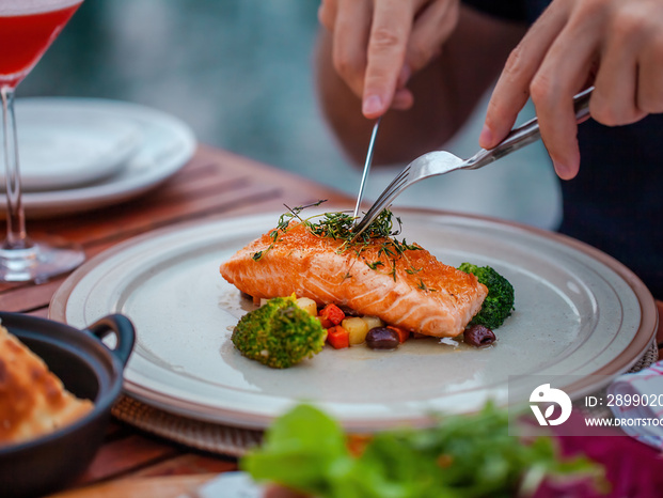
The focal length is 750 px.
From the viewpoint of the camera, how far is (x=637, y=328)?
6.55ft

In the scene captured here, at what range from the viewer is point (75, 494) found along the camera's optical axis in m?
1.29

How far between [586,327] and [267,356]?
0.92 m

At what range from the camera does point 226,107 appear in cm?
1092

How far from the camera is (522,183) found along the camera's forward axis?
29.4 ft

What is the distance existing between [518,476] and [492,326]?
3.70 feet

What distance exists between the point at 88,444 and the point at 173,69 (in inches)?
427

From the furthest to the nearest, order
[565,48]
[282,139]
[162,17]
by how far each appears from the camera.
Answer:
[162,17] → [282,139] → [565,48]

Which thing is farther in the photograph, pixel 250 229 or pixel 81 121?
pixel 81 121

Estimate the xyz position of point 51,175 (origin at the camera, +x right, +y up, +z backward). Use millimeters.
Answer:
(-1166, 305, -3153)

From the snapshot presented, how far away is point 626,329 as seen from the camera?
6.57ft

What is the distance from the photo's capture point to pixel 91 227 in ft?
10.2

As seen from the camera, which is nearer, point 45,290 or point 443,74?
point 45,290

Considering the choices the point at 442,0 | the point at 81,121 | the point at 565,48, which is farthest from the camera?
the point at 81,121

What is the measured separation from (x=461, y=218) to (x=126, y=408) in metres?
1.64

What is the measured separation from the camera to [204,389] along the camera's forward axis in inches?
67.3

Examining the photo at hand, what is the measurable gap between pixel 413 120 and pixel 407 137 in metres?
0.12

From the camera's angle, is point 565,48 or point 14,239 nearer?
point 565,48

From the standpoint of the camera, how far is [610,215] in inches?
139

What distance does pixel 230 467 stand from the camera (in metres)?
1.58

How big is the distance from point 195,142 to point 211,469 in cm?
256

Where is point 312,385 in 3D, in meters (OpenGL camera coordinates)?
(-0.05, -0.33, -1.83)

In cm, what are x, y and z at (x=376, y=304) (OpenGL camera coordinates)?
(13, -16, -223)
